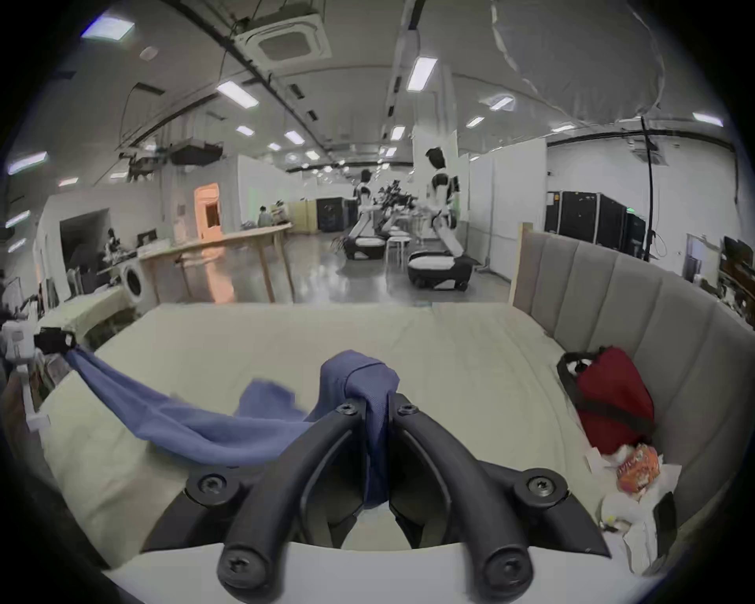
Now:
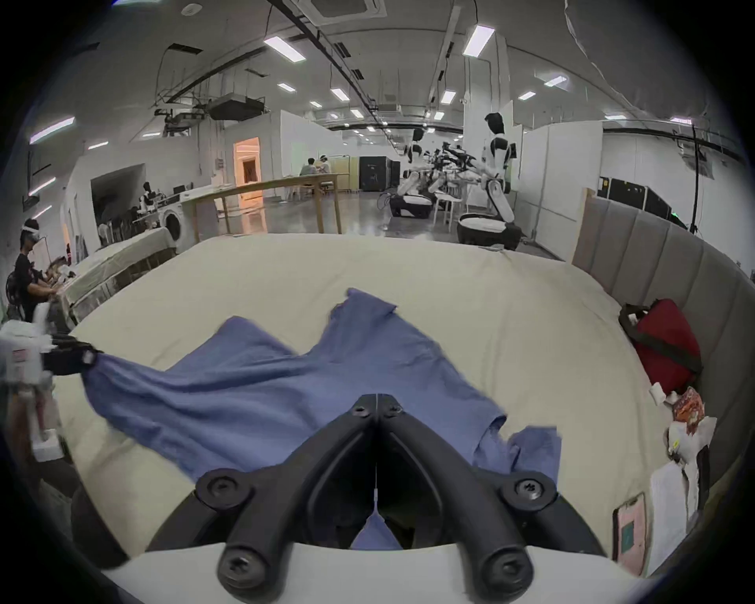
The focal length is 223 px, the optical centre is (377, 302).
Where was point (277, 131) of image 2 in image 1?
[235, 177]
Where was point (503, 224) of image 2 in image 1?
[451, 260]
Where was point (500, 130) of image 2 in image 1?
[442, 165]
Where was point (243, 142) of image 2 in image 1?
[203, 187]
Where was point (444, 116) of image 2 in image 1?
[397, 151]
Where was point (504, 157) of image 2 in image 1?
[446, 192]
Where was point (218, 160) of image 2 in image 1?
[179, 206]
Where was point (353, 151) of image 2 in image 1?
[311, 192]
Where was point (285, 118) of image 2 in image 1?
[243, 162]
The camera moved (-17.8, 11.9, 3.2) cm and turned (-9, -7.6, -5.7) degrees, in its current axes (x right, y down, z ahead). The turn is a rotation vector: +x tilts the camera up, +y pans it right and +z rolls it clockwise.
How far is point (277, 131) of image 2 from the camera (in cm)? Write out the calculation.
In image 1: (235, 177)
Lens distortion: too large to triangulate
Depth ≈ 496.6 cm
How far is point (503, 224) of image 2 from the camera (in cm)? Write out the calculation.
In image 1: (451, 260)
Lens distortion: too large to triangulate
Depth ≈ 199.4 cm
